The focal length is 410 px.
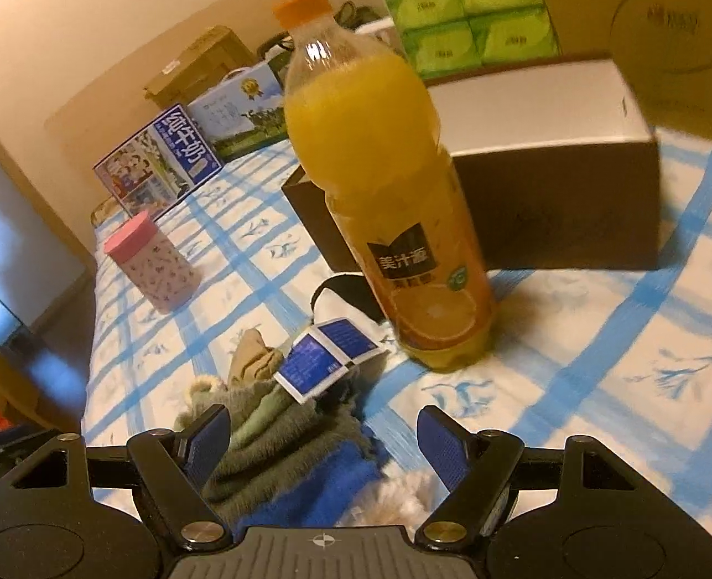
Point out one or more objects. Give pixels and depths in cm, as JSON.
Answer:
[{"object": "green cloth", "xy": [279, 445], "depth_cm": 26.4}, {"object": "blue cloth", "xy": [324, 491], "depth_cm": 23.6}, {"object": "labelled sock", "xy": [324, 362], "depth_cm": 30.9}]

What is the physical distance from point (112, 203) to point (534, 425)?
1.665 metres

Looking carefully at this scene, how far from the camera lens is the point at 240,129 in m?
0.979

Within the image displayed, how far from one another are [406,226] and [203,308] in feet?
1.262

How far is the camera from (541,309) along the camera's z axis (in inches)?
12.27

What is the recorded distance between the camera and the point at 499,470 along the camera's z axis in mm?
75

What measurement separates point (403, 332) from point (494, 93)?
353mm

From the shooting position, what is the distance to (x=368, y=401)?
0.320 m

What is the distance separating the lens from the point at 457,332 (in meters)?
0.288

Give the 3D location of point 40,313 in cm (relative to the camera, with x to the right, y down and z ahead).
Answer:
(-238.5, 14.6, 246.7)

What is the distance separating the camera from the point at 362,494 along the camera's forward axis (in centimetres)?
22.9

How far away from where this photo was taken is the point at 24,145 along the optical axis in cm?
128.8

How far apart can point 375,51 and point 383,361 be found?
0.242m

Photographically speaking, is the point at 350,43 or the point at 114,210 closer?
the point at 350,43

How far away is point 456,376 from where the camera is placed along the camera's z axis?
0.995 feet

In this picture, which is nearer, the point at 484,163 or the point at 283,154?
the point at 484,163

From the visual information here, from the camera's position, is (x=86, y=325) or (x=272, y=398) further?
(x=86, y=325)

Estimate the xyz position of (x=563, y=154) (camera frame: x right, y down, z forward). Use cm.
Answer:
(14.6, -9.5, 25.3)
